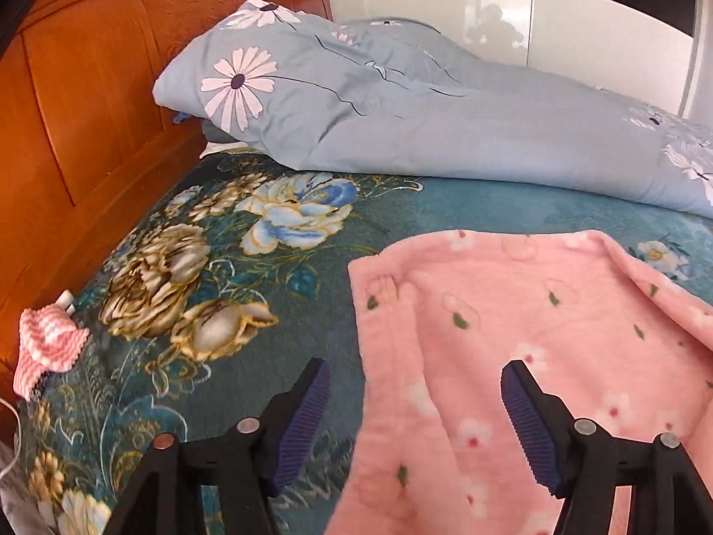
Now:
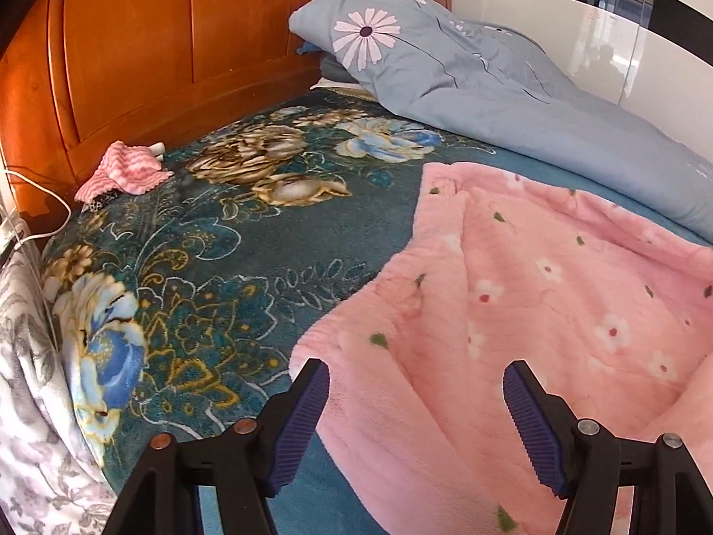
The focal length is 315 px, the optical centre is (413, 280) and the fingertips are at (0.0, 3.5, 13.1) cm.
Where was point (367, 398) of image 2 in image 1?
out of view
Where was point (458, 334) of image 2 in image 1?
[460, 513]
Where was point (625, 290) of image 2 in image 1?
[616, 348]
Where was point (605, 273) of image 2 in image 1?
[591, 334]
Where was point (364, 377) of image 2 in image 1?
out of view
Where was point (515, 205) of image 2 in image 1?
[469, 276]
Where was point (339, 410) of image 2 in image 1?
out of view
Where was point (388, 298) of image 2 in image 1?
[376, 504]
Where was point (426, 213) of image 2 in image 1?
[372, 343]
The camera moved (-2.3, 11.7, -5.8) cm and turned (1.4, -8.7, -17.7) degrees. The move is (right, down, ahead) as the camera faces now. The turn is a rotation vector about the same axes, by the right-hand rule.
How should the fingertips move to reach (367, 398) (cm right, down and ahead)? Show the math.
Same point in image 1: out of view, so can't triangulate
Depth by eye ≈ 14.3 cm
Right of the camera ≈ -2.2 cm
Down from the camera ≈ 5.7 cm
From the fingertips = (right, down, depth) − fingertips = (-2.2, 5.7, 14.3) − (0.0, 3.5, 13.1) = (-2.2, 2.2, 1.2) cm
Would the fingertips close on that exact spot? no
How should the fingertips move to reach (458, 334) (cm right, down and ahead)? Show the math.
Same point in image 1: (460, 513)
Lens distortion: too large to triangulate
Depth by eye ≈ 19.9 cm
Right of the camera = (x − centre x) × depth / focal length = (458 − 413) × 19.9 / 315 = 2.8 cm
Down from the camera = (y − centre y) × depth / focal length = (334 − 280) × 19.9 / 315 = 3.4 cm
From the fingertips = (right, down, depth) − fingertips = (2.8, 3.4, 19.9) − (0.0, 3.5, 13.1) = (2.8, -0.1, 6.8) cm
Would the fingertips close on that exact spot? no
